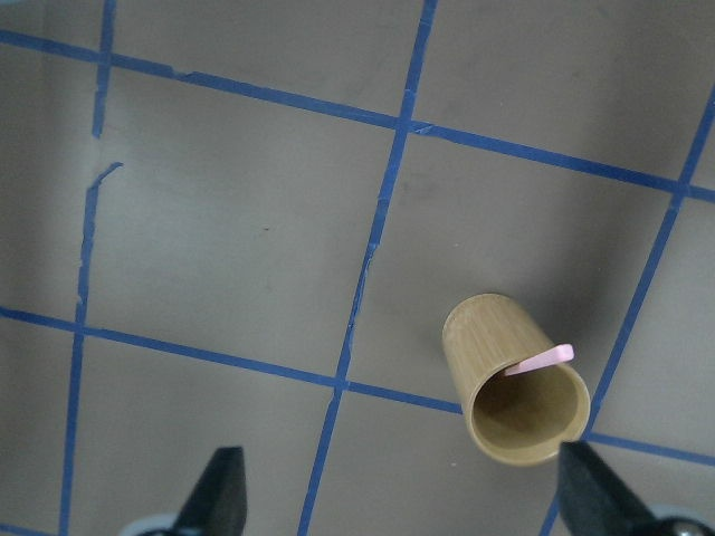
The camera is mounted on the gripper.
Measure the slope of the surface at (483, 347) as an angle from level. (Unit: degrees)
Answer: 89
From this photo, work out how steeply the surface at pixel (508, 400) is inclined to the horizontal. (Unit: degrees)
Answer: 85
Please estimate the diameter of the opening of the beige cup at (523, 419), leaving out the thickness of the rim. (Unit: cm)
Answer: 7
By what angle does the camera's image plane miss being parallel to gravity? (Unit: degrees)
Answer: 74
